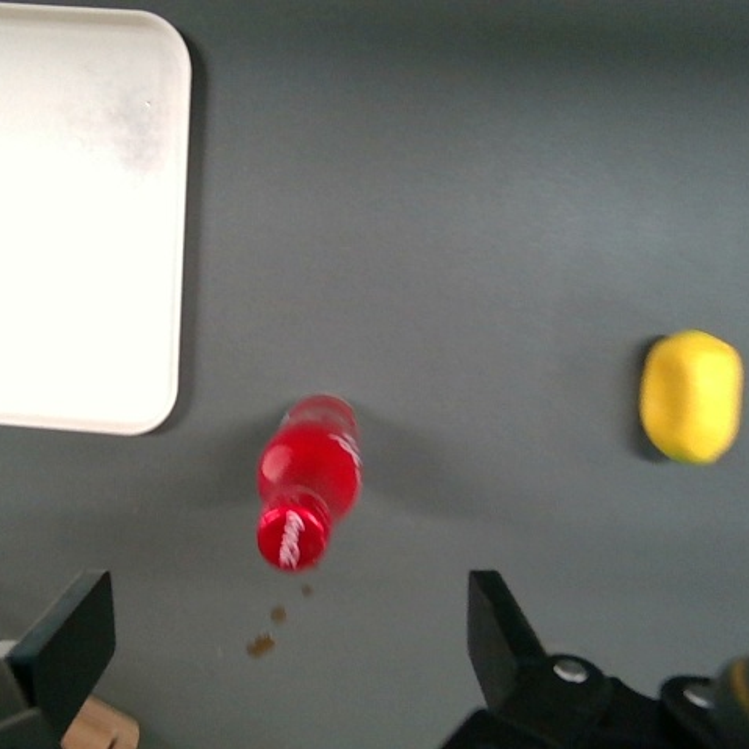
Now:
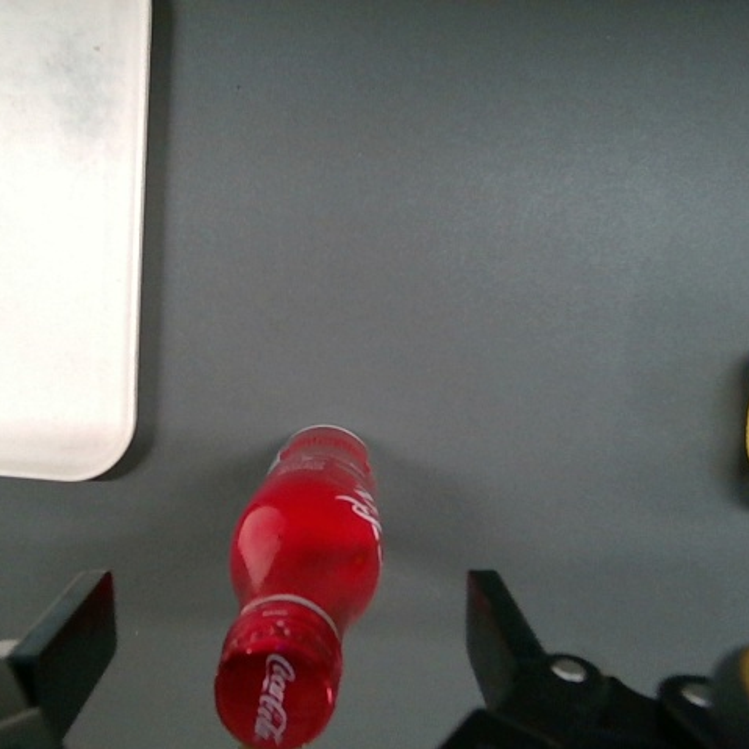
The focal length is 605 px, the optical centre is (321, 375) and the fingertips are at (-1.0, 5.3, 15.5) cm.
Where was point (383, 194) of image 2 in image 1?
[367, 217]
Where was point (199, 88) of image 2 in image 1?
[226, 133]
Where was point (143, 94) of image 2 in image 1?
[184, 138]
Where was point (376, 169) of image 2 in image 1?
[361, 198]
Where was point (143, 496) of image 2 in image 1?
[181, 446]
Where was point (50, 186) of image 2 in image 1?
[112, 208]
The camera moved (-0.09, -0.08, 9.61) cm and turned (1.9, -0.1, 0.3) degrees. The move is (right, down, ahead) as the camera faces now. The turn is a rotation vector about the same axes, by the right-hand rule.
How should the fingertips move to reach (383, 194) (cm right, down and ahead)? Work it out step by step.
Match in image 1: (367, 217)
Lens distortion: small
Corrected for the turn = (367, 217) rotated by (-1.9, 0.1, -0.3) degrees = (367, 238)
Shift in y = 238 - 194 = 44 px
Pixels from centre = 238 - 375 = -137 px
Depth = (focal length * move down - pixels from centre * move ahead) / shift = (605 * (-0.08) - (-137) * 9.61) / 44 = (-48.4 - (-1316.57)) / 44 = 1268.17 / 44 = 28.8 cm
Right of the camera = (x - centre x) * depth / focal length = (383 - 321) * 28.8 / 605 = 3.0 cm
Down from the camera = (y - centre y) * depth / focal length = (194 - 375) * 28.8 / 605 = -8.6 cm
From the fingertips = (right, down, depth) - fingertips = (3.0, -8.6, 28.8) - (-1.0, 5.3, 15.5) = (4.0, -13.9, 13.3) cm
Would the fingertips close on that exact spot? no
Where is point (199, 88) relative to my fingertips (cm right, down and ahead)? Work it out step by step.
Match in image 1: (226, 133)
Lens distortion: small
Corrected for the turn = (226, 133) rotated by (-1.9, 0.1, -0.3) degrees = (227, 157)
Shift in y = 157 - 88 = 69 px
Pixels from centre = 157 - 375 = -218 px
Depth = (focal length * move down - pixels from centre * move ahead) / shift = (605 * (-0.08) - (-218) * 9.61) / 69 = (-48.4 - (-2094.98)) / 69 = 2046.58 / 69 = 29.7 cm
Right of the camera ≈ -6.0 cm
Down from the camera ≈ -14.2 cm
From the fingertips = (right, down, depth) - fingertips = (-6.0, -14.2, 29.7) - (-1.0, 5.3, 15.5) = (-5.0, -19.5, 14.2) cm
Would the fingertips close on that exact spot? no
